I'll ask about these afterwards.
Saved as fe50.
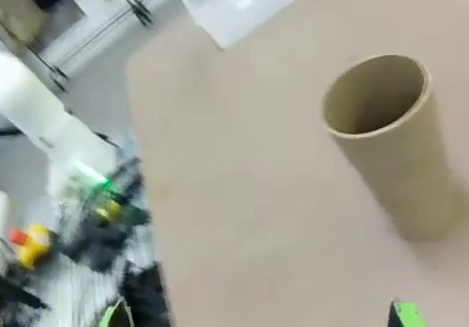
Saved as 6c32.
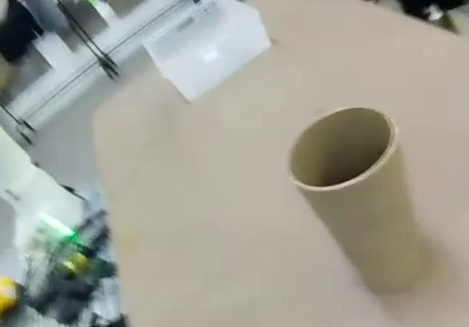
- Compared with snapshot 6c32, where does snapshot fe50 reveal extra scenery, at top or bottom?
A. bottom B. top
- A. bottom
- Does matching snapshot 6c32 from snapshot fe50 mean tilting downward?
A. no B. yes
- A. no
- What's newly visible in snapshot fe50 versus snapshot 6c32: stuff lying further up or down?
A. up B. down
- B. down
